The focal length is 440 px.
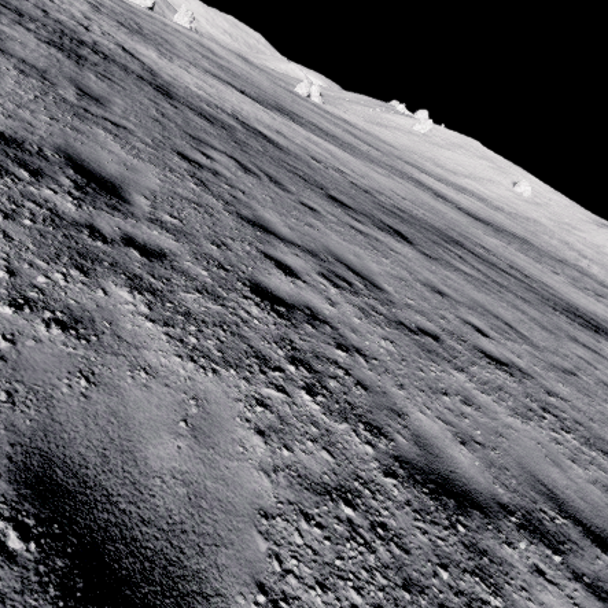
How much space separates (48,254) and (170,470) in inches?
71.6

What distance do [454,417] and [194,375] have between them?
2835 mm

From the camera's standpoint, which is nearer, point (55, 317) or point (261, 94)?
point (55, 317)

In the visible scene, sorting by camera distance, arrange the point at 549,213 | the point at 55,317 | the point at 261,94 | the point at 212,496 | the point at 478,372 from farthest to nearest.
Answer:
the point at 549,213 → the point at 261,94 → the point at 478,372 → the point at 55,317 → the point at 212,496

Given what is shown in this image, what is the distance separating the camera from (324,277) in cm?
594

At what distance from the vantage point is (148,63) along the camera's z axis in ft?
53.0

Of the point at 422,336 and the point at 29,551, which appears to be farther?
the point at 422,336

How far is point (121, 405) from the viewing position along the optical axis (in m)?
2.24

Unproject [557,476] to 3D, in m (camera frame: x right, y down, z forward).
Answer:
(2.41, 1.65, 4.70)

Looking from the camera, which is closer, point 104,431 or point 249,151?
point 104,431

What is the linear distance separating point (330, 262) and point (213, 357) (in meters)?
3.90

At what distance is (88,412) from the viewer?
6.83ft

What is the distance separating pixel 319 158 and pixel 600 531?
52.3 ft

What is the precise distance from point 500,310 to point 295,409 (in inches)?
332

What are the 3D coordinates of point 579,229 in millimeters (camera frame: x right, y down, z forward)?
(46546, -13061, 80899)

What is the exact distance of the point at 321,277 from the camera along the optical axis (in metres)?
5.88

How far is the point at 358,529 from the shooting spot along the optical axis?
255 cm

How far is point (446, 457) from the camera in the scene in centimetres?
380

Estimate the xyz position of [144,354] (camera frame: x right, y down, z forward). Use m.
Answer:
(-1.00, 0.31, 2.66)

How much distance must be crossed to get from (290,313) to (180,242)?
4.36ft

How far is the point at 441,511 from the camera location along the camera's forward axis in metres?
3.14

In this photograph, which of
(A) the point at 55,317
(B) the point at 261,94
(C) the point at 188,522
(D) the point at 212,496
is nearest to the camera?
(C) the point at 188,522

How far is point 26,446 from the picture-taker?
69.5 inches
